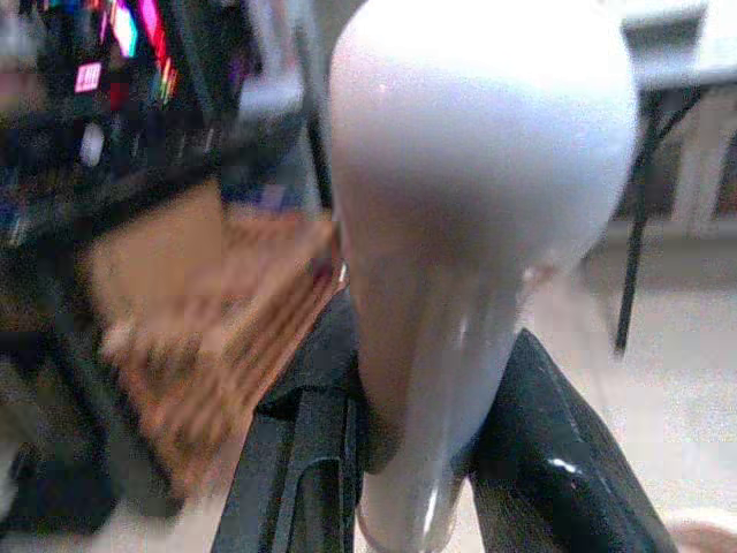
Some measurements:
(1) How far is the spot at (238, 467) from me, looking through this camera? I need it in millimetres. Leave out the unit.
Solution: 61
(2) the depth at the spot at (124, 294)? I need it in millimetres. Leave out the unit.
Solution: 892
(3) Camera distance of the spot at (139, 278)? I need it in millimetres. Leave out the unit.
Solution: 920
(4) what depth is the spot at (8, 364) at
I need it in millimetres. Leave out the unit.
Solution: 927
